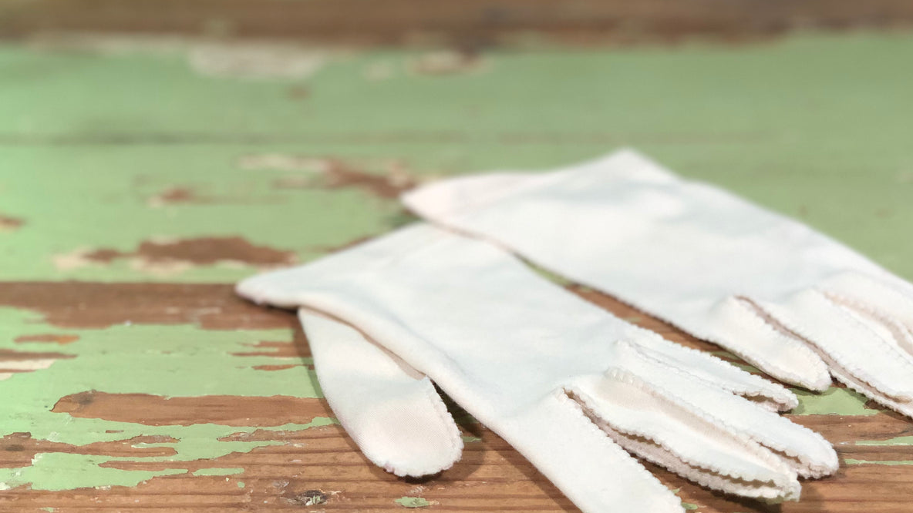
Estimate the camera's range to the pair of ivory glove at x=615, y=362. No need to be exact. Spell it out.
forty-four centimetres
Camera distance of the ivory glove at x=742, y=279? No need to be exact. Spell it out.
forty-nine centimetres
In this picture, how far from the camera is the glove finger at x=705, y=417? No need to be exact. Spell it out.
forty-one centimetres
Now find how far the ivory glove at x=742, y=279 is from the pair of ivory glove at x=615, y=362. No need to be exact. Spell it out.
seven centimetres
